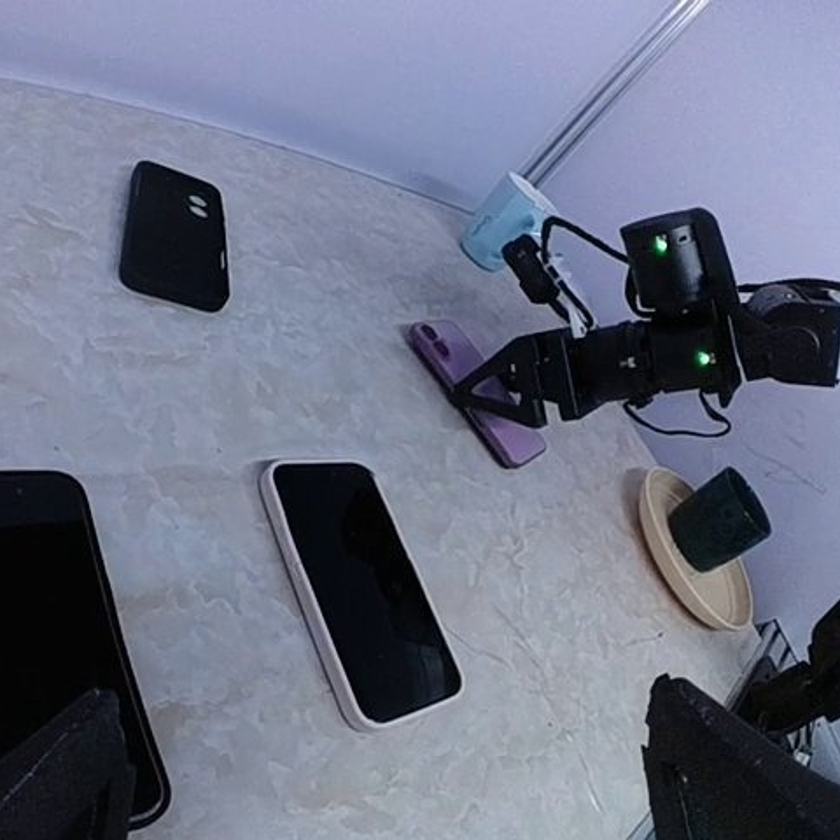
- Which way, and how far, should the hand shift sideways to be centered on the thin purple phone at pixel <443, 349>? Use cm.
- About 5.6 centimetres to the right.
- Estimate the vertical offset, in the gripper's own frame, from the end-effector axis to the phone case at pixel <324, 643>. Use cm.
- The gripper's vertical error to the phone case at pixel <324, 643>, expressed in its own frame, is 13.0 centimetres down.
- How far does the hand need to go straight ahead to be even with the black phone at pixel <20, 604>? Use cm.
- Roughly 8.9 centimetres ahead of the tips.
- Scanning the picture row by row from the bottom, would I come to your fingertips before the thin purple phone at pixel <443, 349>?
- Yes.
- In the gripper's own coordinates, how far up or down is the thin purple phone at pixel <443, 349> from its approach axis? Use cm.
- The gripper should go 8.6 centimetres down.
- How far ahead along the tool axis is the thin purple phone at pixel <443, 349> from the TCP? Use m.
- 0.429 metres or so.
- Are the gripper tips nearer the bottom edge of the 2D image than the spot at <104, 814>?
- No.
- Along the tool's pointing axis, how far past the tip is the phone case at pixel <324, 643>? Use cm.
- Approx. 14.3 centimetres.
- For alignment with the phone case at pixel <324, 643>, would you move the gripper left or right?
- Looks like left.
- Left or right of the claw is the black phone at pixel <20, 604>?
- I'd say left.
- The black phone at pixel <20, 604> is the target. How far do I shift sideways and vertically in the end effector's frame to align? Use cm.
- The gripper should go 13.7 centimetres to the left and 6.4 centimetres down.
